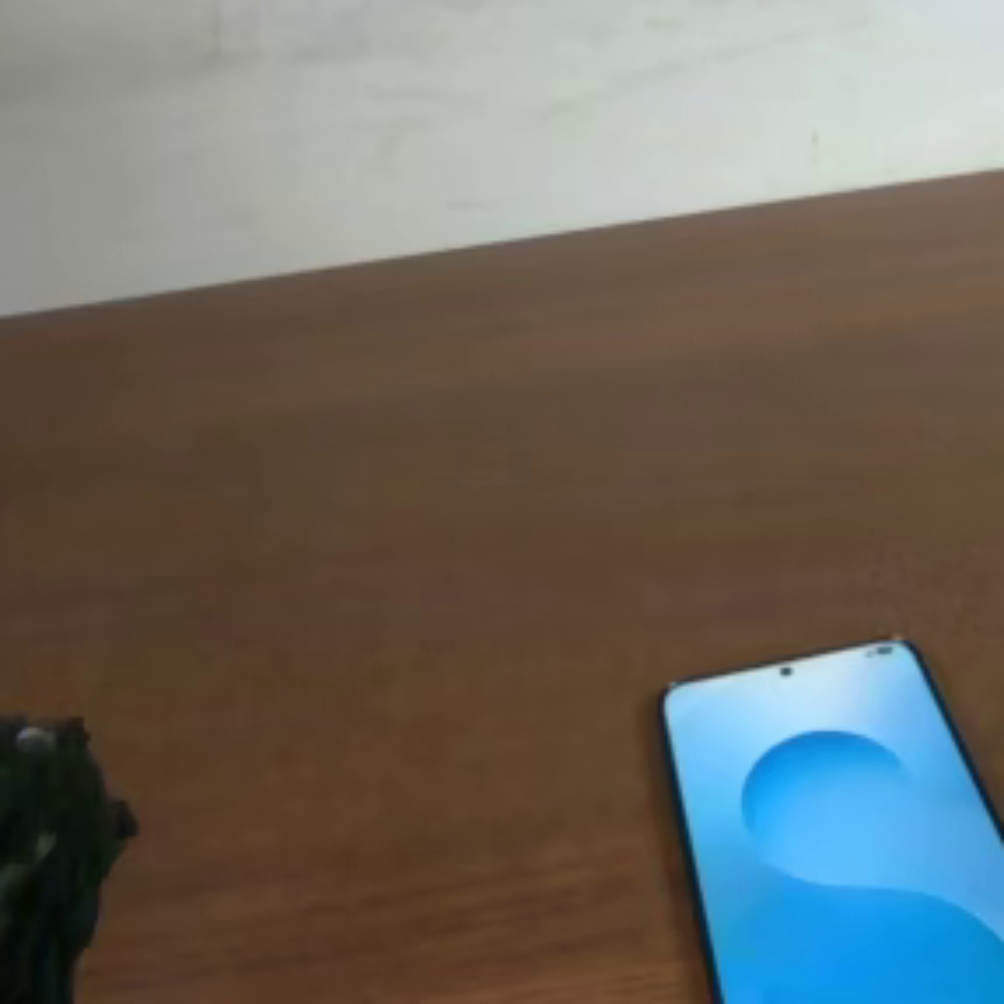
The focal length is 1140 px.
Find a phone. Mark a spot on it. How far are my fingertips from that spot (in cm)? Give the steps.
Where the fingertips would meet: pixel (634, 778), depth ~ 9.5 cm
Phone: pixel (858, 876), depth ~ 26.5 cm
Forward = object depth - fingertip depth = 26.5 - 9.5 = 17.0 cm
Right of the fingertips ~ 5.1 cm
Down from the fingertips ~ 8.3 cm
Distance = sqrt(forward**2 + right**2 + down**2) = sqrt(17.0**2 + 5.1**2 + 8.3**2) = 19.6 cm
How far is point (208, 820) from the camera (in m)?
0.31
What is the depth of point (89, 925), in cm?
9.5
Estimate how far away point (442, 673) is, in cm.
34.5
